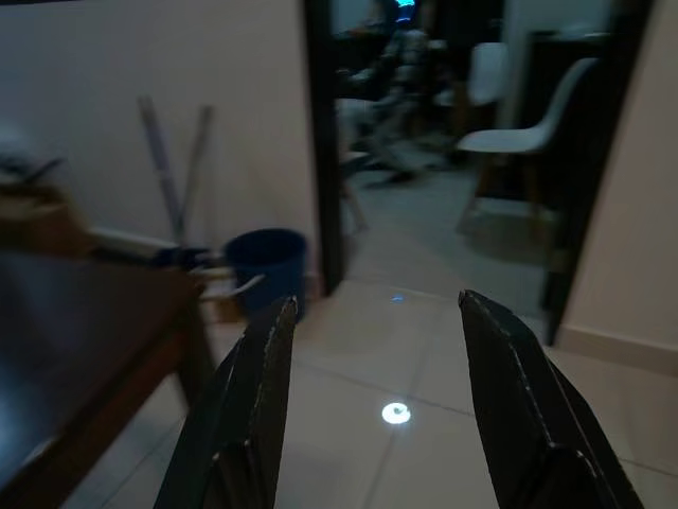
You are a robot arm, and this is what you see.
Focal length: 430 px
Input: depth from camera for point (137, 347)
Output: 40.9 cm.
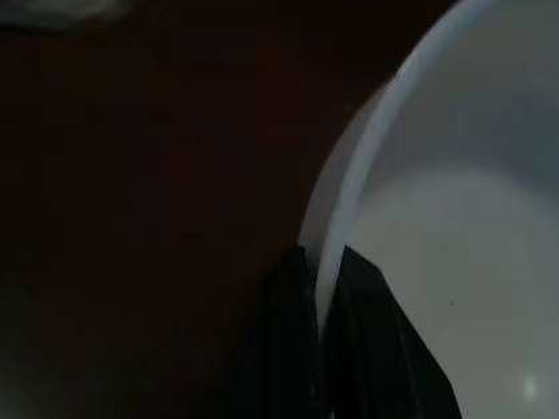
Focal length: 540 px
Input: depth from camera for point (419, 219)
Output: 13.9 cm.
